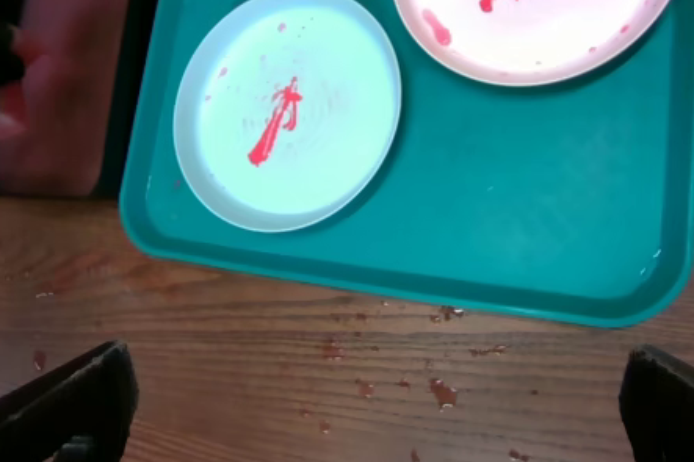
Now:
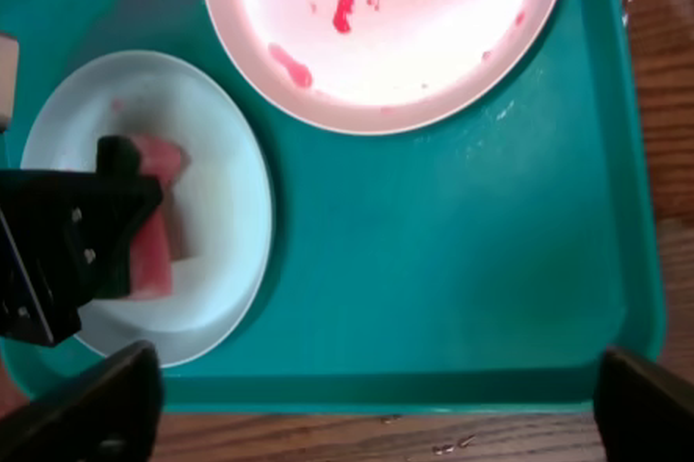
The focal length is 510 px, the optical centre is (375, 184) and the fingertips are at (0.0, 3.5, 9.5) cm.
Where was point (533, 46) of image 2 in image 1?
[630, 48]
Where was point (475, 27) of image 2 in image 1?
[587, 28]
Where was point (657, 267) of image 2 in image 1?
[692, 235]
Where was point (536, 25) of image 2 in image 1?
[635, 34]
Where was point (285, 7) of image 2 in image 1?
out of view
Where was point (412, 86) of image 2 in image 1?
[528, 61]
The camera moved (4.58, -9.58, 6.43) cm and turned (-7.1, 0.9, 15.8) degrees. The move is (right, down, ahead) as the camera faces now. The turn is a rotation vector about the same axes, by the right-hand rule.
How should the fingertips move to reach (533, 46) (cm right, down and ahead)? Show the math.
Match in image 1: (630, 48)
Lens distortion: small
With the camera's turn undone = (630, 48) rotated by (7.1, -0.9, -15.8) degrees = (575, -88)
Parallax in y = -88 − 46 = -134 px
Pixels from centre = -88 − 184 = -272 px
Depth = (focal length × move down − pixels from centre × move ahead) ÷ parallax = (510 × (-9.58) − (-272) × 6.43) ÷ (-134) = (-4885.8 − (-1748.96)) ÷ (-134) = -3136.84 ÷ (-134) = 23.4 cm
Right of the camera = (x − centre x) × depth ÷ focal length = (533 − 375) × 23.4 ÷ 510 = 7.2 cm
Down from the camera = (y − centre y) × depth ÷ focal length = (46 − 184) × 23.4 ÷ 510 = -6.3 cm
Offset = (right, down, depth) − fingertips = (7.2, -6.3, 23.4) − (0.0, 3.5, 9.5) = (7.2, -9.8, 13.9) cm
Is that point where the fingertips would close? no
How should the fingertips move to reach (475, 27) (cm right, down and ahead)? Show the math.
Match in image 1: (587, 28)
Lens distortion: small
With the camera's turn undone = (587, 28) rotated by (7.1, -0.9, -15.8) degrees = (527, -97)
Parallax in y = -97 − 27 = -124 px
Pixels from centre = -97 − 184 = -281 px
Depth = (focal length × move down − pixels from centre × move ahead) ÷ parallax = (510 × (-9.58) − (-281) × 6.43) ÷ (-124) = (-4885.8 − (-1806.83)) ÷ (-124) = -3078.97 ÷ (-124) = 24.8 cm
Right of the camera = (x − centre x) × depth ÷ focal length = (475 − 375) × 24.8 ÷ 510 = 4.9 cm
Down from the camera = (y − centre y) × depth ÷ focal length = (27 − 184) × 24.8 ÷ 510 = -7.6 cm
Offset = (right, down, depth) − fingertips = (4.9, -7.6, 24.8) − (0.0, 3.5, 9.5) = (4.9, -11.1, 15.3) cm
Is that point where the fingertips would close? no
